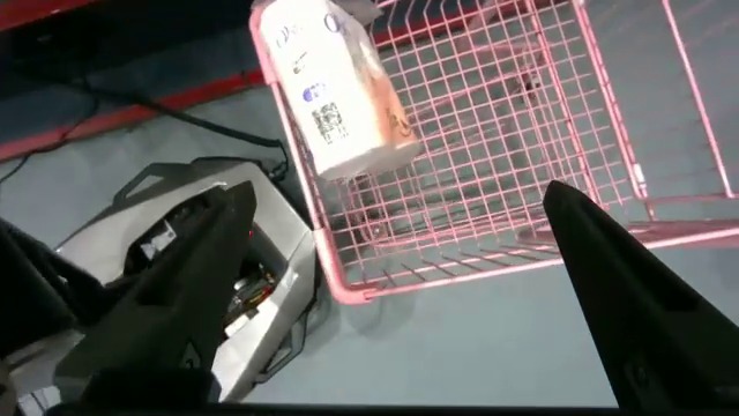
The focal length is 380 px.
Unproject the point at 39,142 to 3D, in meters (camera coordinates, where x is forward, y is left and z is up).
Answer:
(1.069, 0.913, 0.202)

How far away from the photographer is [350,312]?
1051mm

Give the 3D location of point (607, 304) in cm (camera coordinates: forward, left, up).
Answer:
(8.9, -5.9, -2.2)

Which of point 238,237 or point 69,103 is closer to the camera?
point 238,237

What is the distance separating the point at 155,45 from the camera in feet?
3.294

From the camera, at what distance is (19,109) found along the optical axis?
1.057 meters

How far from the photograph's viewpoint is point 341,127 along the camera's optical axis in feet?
1.080

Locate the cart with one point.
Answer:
[485,250]

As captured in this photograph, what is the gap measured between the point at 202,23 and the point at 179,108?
0.230m

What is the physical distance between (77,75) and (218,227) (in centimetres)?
125.1

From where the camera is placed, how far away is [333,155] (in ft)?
1.093

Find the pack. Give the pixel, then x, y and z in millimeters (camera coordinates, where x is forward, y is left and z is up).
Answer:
(335, 94), at (328, 24, 104)

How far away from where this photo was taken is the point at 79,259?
0.882m

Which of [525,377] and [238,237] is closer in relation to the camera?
[238,237]

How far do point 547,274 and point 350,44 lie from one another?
0.903 meters

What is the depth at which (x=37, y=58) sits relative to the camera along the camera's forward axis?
102.7 centimetres

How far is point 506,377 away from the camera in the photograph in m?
1.039

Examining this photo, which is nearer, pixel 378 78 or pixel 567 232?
pixel 567 232

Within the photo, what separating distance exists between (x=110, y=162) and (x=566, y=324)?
136.7cm
